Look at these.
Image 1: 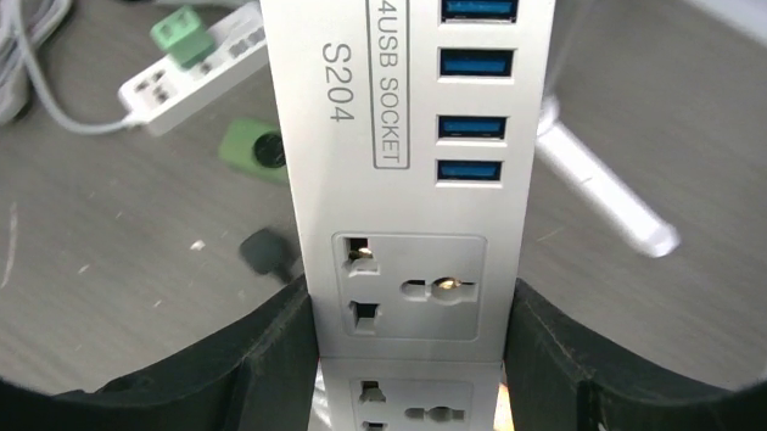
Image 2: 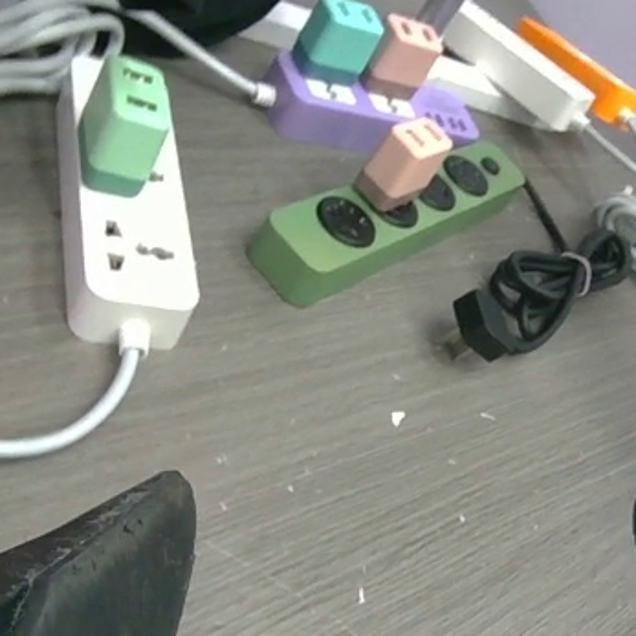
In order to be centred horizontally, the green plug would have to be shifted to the right.
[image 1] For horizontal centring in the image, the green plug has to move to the right.
